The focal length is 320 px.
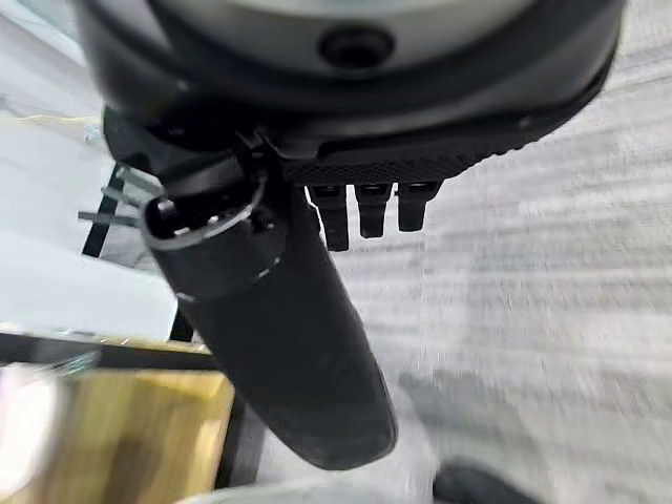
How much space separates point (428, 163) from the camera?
6.7cm

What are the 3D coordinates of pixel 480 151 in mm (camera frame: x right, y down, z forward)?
(29, -22, 63)

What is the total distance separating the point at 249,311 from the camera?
6.8 cm

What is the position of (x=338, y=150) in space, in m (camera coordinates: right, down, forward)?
(0.001, -0.021, 0.061)

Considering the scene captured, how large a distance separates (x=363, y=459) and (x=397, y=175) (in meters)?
0.090

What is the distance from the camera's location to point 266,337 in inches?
2.85

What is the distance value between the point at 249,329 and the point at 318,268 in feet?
0.068

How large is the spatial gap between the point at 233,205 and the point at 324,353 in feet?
0.137

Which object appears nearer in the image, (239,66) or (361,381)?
(239,66)

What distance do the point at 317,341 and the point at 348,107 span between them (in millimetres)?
52

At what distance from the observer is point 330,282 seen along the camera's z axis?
80 millimetres

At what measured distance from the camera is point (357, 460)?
0.338 ft

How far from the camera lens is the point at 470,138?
5.8 centimetres

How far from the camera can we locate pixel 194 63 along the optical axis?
0.043 meters

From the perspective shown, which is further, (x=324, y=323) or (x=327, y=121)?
(x=324, y=323)

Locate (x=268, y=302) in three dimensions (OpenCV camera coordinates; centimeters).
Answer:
(-1.4, 0.9, 6.8)

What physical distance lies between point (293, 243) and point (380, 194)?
4.5 cm

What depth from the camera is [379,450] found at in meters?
0.108

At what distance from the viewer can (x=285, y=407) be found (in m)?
0.084

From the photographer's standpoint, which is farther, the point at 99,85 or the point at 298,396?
the point at 298,396

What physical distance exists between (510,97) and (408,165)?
22 mm
